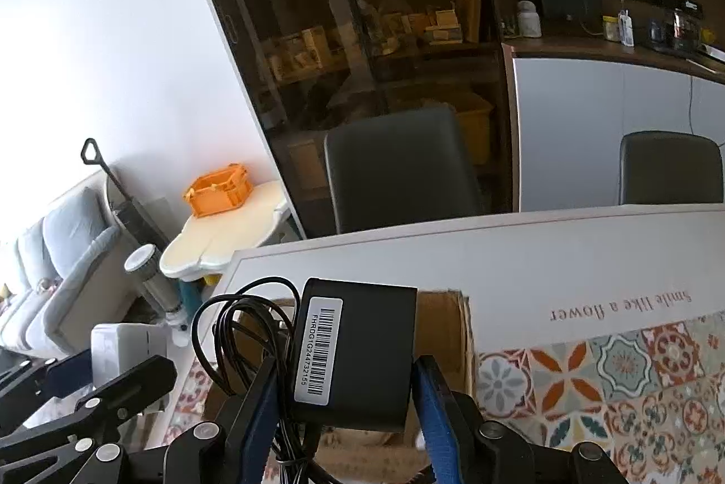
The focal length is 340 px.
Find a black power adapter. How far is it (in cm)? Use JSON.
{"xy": [354, 332], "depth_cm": 11.4}
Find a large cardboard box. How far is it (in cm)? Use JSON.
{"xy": [347, 454], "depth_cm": 24.2}
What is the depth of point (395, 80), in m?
1.020
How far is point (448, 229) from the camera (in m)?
0.618
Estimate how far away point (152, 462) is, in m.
0.065
